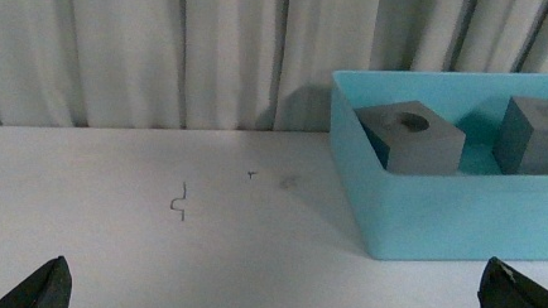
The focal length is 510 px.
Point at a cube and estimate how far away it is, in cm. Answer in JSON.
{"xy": [412, 138], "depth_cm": 50.2}
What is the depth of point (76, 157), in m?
0.63
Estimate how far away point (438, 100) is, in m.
0.63
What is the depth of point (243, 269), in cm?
47.1
